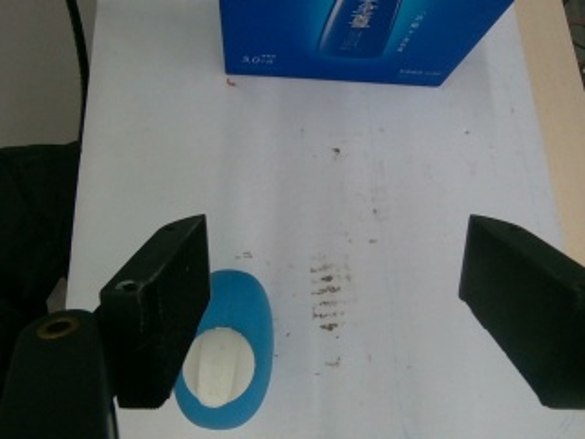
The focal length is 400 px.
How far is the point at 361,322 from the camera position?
0.380 metres

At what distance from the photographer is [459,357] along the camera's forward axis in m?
0.381

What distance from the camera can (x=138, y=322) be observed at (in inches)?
2.66

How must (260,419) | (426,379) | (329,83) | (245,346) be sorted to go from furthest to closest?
(329,83), (426,379), (260,419), (245,346)

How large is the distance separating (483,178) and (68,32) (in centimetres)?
123.2

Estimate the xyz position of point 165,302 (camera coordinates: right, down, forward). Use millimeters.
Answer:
(-24, 16, 75)

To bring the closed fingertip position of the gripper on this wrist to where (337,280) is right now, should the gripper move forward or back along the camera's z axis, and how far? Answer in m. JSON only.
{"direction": "forward", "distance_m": 0.275}

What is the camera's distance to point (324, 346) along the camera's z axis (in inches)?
14.62

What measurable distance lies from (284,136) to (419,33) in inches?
6.37

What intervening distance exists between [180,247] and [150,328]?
0.018 meters

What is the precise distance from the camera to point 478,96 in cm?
45.9

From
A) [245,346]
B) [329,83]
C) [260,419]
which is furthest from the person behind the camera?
[329,83]

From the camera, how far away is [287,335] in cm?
37.1

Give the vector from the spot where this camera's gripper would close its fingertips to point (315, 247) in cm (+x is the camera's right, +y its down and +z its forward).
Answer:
(1.2, 2.2, 28.1)

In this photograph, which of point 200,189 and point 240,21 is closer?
point 240,21

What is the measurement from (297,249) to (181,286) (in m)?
0.310

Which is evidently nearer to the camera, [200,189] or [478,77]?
[200,189]

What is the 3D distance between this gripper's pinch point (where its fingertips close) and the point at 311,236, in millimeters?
284

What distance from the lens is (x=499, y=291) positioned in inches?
3.36

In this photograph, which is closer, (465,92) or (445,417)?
(445,417)

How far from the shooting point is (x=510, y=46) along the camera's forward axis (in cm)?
48.4

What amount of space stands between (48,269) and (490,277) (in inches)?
21.44

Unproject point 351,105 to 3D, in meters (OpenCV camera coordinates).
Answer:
(0.066, -0.126, 0.437)

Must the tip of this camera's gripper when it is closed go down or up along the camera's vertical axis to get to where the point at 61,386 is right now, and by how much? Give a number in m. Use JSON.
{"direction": "down", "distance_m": 0.016}

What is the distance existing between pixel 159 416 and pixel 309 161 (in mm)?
275

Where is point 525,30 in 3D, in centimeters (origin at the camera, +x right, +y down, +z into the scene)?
(29.9, -24.3, 50.1)

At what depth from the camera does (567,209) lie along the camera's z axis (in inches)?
17.42
